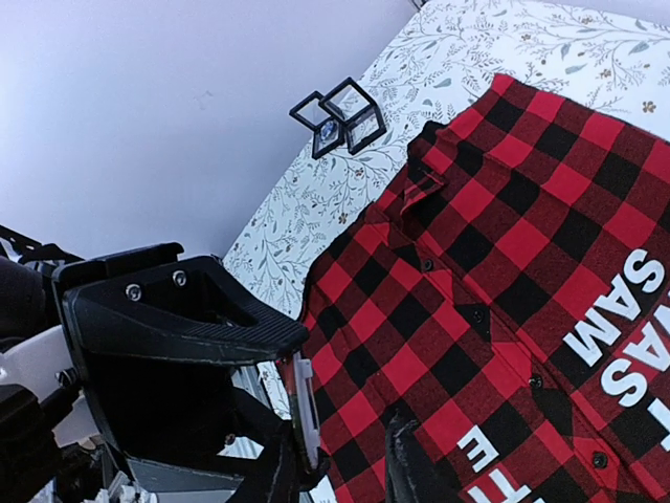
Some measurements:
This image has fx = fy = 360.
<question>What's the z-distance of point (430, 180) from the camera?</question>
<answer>40.3 centimetres</answer>
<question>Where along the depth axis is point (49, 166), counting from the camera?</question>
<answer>50.6 centimetres</answer>
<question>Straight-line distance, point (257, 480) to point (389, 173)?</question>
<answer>44.0 centimetres</answer>
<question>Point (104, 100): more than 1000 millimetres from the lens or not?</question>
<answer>No</answer>
